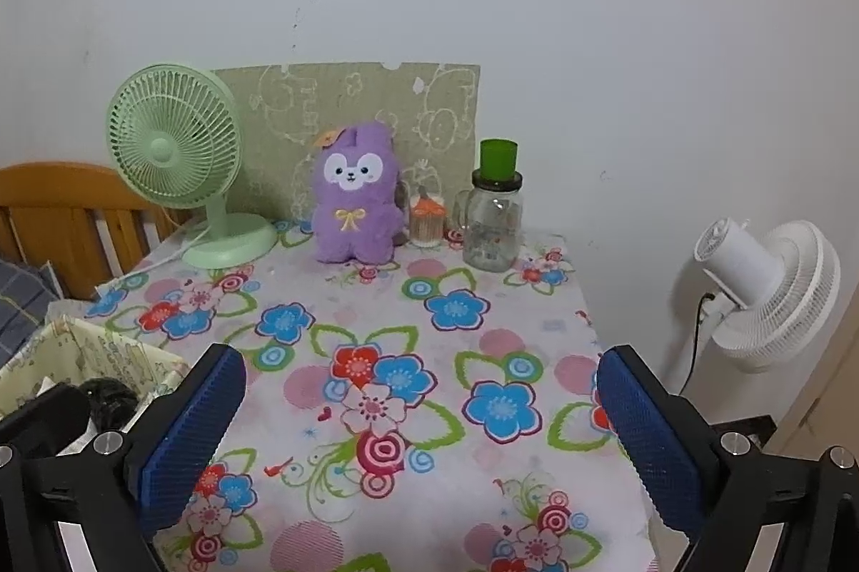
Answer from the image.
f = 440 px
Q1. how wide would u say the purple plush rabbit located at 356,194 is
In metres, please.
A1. approximately 0.125 metres

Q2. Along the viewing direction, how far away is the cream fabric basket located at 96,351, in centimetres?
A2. approximately 35.4 centimetres

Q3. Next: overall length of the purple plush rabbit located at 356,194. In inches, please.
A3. approximately 8.7 inches

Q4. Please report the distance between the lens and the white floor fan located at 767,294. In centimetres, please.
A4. approximately 55.4 centimetres

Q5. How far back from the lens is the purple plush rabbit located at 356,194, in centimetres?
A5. approximately 64.3 centimetres

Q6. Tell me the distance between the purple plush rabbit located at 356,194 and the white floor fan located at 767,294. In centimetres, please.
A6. approximately 69.1 centimetres

